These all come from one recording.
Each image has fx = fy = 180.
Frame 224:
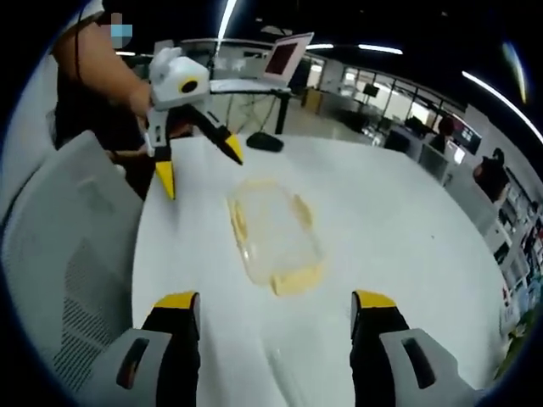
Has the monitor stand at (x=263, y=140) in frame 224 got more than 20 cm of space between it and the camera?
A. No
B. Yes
B. Yes

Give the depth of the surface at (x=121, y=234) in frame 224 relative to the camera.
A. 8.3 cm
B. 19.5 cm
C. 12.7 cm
B. 19.5 cm

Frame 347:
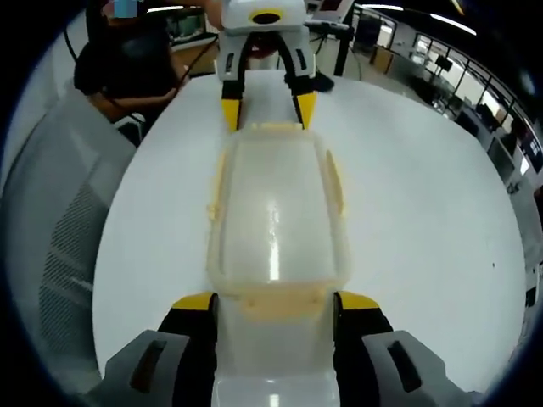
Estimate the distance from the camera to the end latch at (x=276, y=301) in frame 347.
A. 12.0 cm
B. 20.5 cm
A. 12.0 cm

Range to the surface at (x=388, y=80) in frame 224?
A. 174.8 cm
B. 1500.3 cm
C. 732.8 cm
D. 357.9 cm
D. 357.9 cm

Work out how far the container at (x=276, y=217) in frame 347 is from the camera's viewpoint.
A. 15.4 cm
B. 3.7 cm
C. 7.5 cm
A. 15.4 cm

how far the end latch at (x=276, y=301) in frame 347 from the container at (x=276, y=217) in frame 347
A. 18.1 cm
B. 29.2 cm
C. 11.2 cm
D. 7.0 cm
D. 7.0 cm

